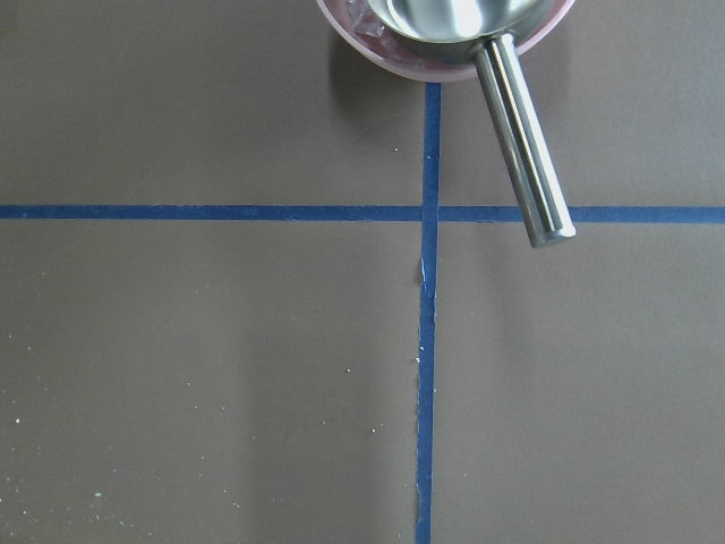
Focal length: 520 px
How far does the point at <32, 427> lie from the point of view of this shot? 380mm.
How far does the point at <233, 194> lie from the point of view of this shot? 355mm.
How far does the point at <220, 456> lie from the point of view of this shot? 362mm.
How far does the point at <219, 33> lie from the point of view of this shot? 353mm.
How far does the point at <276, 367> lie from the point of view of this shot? 355mm.
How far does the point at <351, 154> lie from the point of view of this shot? 344mm.
